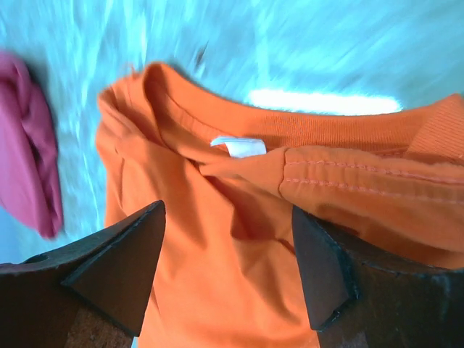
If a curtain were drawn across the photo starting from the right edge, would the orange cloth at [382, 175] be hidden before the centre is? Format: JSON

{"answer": "yes"}

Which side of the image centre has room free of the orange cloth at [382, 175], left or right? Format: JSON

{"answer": "left"}

